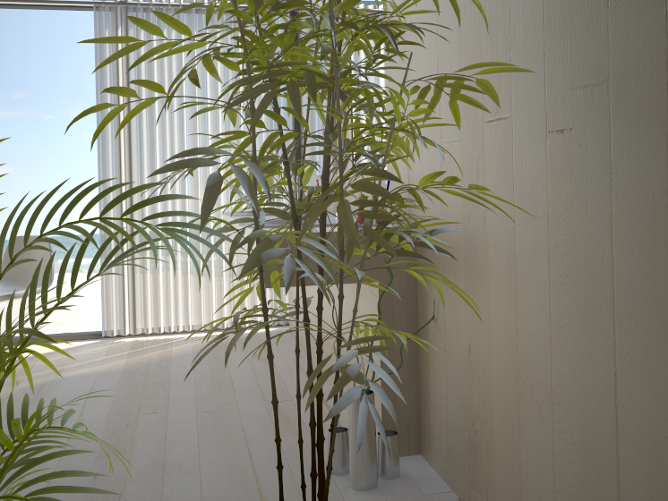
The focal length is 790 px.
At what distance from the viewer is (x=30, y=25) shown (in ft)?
47.1

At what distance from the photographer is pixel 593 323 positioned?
1.53 meters

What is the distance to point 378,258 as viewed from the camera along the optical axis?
268 cm

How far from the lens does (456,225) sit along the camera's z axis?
228 cm

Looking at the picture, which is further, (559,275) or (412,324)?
(412,324)

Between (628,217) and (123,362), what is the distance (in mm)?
3479

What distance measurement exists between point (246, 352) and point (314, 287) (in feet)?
2.42

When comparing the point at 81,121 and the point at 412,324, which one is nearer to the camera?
the point at 412,324

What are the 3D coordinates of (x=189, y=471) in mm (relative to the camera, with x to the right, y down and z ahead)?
(-472, 721, 2706)

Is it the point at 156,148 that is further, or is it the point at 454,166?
the point at 156,148

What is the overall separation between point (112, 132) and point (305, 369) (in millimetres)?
1984

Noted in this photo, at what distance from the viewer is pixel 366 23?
1.55 meters

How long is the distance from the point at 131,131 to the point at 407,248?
3.57 metres

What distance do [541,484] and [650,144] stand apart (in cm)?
87

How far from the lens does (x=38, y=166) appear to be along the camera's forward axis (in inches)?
575

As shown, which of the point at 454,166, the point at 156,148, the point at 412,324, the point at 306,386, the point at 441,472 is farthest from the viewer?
the point at 156,148

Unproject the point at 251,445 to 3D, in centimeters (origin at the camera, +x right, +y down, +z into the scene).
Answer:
(-29, 70, 294)

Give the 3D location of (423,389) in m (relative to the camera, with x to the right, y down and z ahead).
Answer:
(0.30, 0.46, 2.68)

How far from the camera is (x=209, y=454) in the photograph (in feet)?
9.39

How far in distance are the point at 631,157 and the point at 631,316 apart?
0.28 meters

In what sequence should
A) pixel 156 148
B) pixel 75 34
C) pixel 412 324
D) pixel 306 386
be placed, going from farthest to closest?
pixel 75 34 > pixel 156 148 > pixel 412 324 > pixel 306 386

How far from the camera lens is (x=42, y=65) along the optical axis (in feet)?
47.5

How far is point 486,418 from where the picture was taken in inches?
83.5
